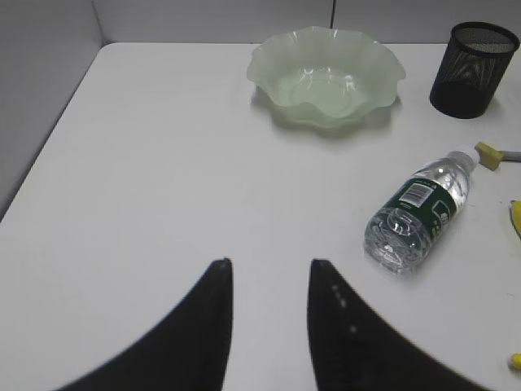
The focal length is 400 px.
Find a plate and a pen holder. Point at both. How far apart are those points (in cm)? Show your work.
Plate: at (269, 66), depth ≈ 59.5 cm
Pen holder: at (474, 68), depth ≈ 50.6 cm
Offset across the image ≈ 25.6 cm
Depth offset = 59.5 − 50.6 = 8.9 cm
Distance = √(offset across the image² + depth offset²) = √(25.6² + 8.9²) = 27.1 cm
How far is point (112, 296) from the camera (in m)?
0.380
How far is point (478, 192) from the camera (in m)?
0.463
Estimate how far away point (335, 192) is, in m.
0.466
